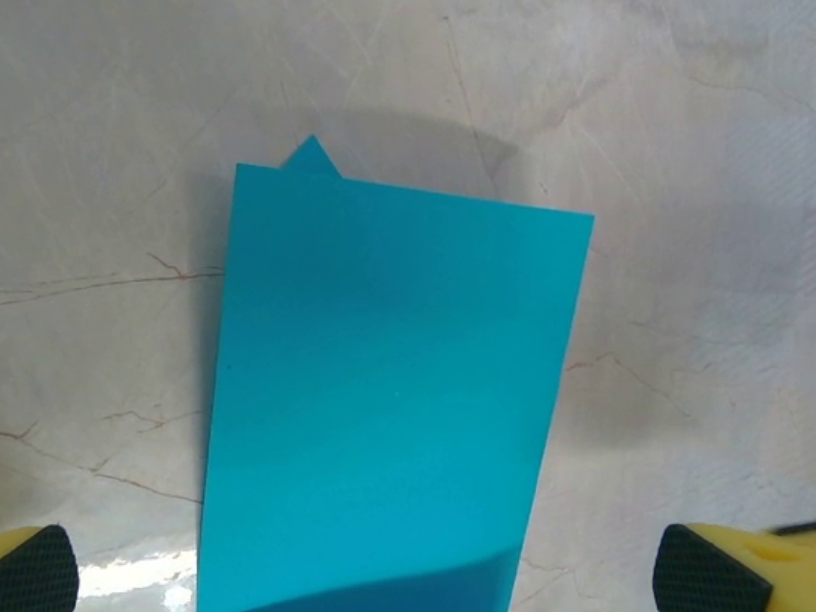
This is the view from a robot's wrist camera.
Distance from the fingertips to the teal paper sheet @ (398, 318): 0.06 m.
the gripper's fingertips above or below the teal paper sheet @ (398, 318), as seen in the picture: Below.
